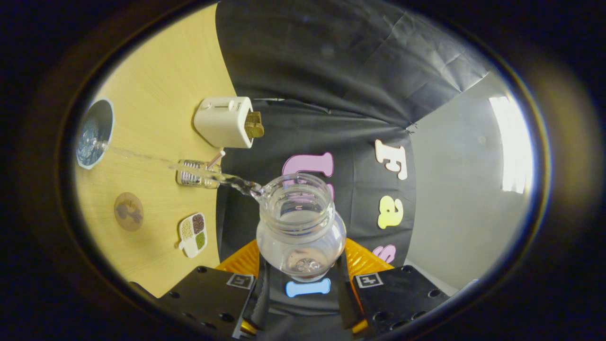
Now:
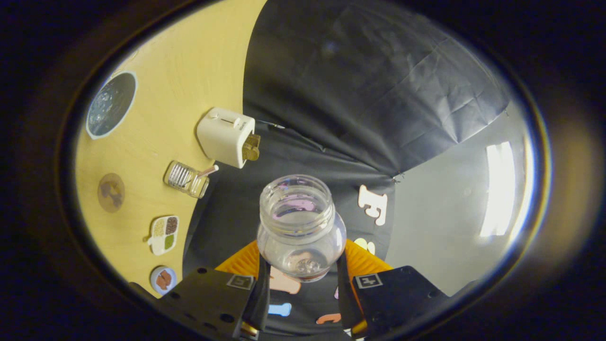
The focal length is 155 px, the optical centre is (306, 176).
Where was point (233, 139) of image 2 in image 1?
[233, 122]
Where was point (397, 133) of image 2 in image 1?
[400, 86]
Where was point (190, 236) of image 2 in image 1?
[220, 228]
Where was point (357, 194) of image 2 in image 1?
[374, 150]
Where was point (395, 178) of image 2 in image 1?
[408, 129]
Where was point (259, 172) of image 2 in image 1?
[269, 148]
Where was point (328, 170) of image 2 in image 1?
[339, 130]
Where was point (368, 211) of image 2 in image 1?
[388, 166]
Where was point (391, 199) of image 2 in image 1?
[408, 151]
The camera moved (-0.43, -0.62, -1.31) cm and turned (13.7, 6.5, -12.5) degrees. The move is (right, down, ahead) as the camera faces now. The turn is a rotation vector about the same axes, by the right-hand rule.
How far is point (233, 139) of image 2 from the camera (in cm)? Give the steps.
In image 1: (233, 122)
Lens distortion: too large to triangulate
Estimated depth ≈ 41.0 cm
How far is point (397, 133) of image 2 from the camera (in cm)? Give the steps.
In image 1: (400, 86)
Lens distortion: too large to triangulate
Estimated depth ≈ 80.0 cm
